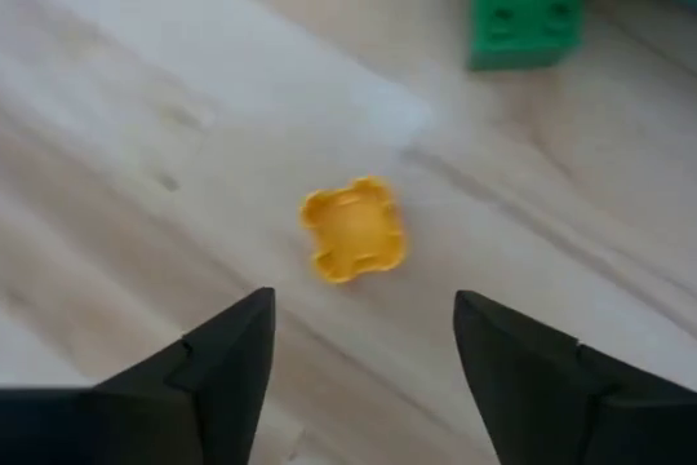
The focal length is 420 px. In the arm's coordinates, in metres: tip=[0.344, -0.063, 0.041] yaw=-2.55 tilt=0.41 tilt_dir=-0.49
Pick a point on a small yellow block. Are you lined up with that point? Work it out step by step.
Small yellow block: at (350, 218)
Spot straight below the gripper: (381, 282)
Gap right in the image ≈ -0.010 m
Gap up in the image ≈ 0.024 m
Image right, in the arm's axes = (cos(yaw), sin(yaw)) = (cos(-2.55), sin(-2.55)) = (-0.830, -0.558)
Image up, in the arm's axes = (-sin(yaw), cos(yaw)) = (0.558, -0.830)
Move = gap right × image right + gap up × image up = -0.010 × (-0.830, -0.558) + 0.024 × (0.558, -0.830) = (0.022, -0.014) m
Target = tip + move = (0.344, -0.063) + (0.022, -0.014) = (0.366, -0.077) m
Distance to move = √(0.022² + (-0.014)²) = 0.026 m
Lined up (within 0.02 m)? 0.026 ≥ 0.02, so no
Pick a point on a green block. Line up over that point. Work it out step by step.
Green block: at (525, 31)
Spot straight below the gripper: (381, 282)
Gap right in the image ≈ 0.046 m
Gap up in the image ≈ 0.083 m
Image right, in the arm's axes = (cos(yaw), sin(yaw)) = (cos(-2.55), sin(-2.55)) = (-0.830, -0.558)
Image up, in the arm's axes = (-sin(yaw), cos(yaw)) = (0.558, -0.830)
Move = gap right × image right + gap up × image up = 0.046 × (-0.830, -0.558) + 0.083 × (0.558, -0.830) = (0.008, -0.095) m
Target = tip + move = (0.344, -0.063) + (0.008, -0.095) = (0.352, -0.158) m
Distance to move = √(0.008² + (-0.095)²) = 0.095 m
Lined up before the move (within 0.02 m)? 0.095 ≥ 0.02, so no
